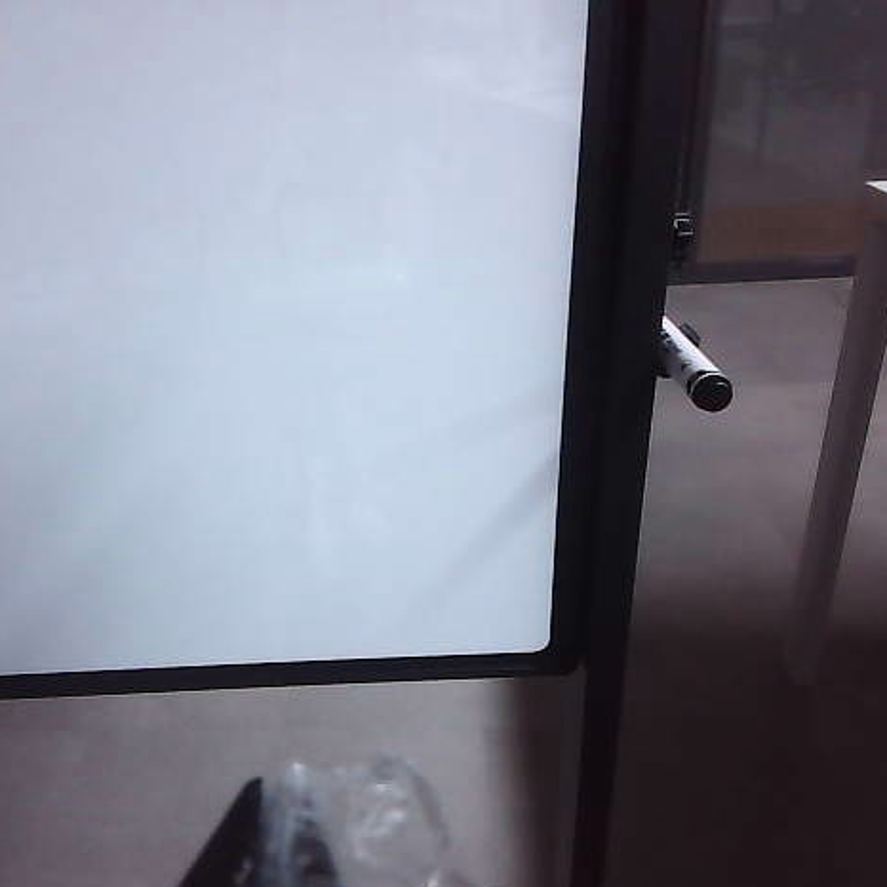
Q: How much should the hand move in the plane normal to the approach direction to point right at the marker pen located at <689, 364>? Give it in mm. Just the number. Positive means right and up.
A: [140, -73]
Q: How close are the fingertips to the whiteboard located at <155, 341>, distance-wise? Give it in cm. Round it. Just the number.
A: 32
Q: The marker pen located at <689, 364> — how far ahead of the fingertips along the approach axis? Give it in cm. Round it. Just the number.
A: 26
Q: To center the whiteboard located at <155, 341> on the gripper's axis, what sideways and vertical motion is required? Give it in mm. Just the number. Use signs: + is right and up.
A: [-89, -79]
